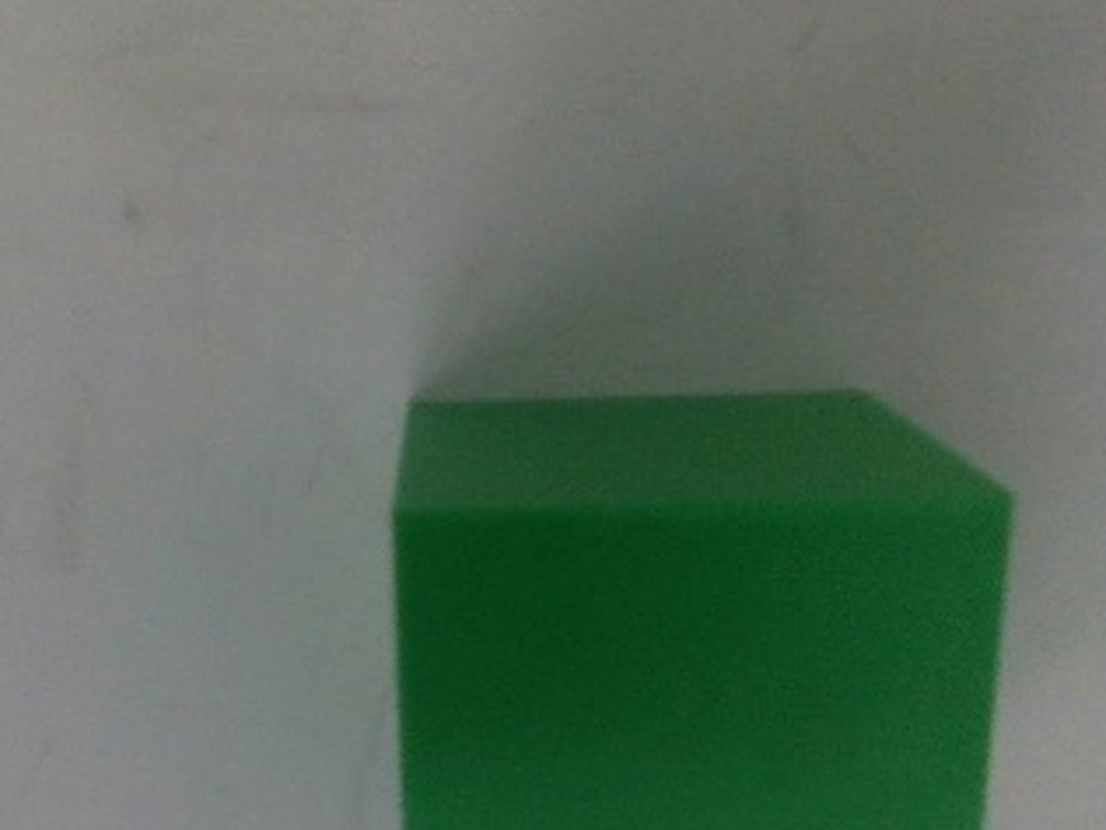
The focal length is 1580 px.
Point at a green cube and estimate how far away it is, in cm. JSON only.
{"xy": [691, 719], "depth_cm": 13.1}
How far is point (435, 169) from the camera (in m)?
0.160
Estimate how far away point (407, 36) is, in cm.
15.6
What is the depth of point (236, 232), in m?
0.162
